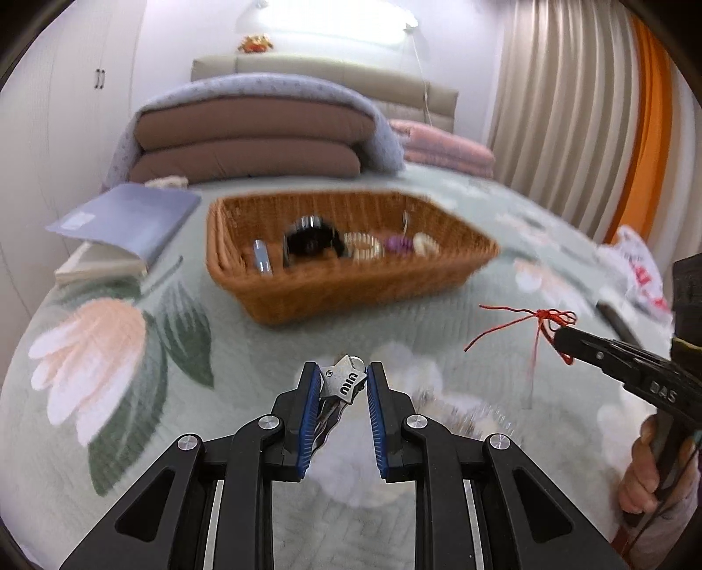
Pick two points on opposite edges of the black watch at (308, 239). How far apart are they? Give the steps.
True span ≈ 5.3 cm
Edge pixels: (284, 243), (339, 234)
Span in the image = √((339 − 284)² + (243 − 234)²) = 56 px
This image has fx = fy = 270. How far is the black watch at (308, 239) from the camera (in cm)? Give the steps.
Distance from the camera = focal length × true span / span in the image = 270 × 5.3 / 56 = 25.6 cm
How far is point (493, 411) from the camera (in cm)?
17.3
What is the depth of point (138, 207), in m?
0.308
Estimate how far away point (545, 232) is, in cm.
65.5
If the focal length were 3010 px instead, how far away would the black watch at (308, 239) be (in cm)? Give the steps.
Distance from the camera = focal length × true span / span in the image = 3010 × 5.3 / 56 = 284.9 cm
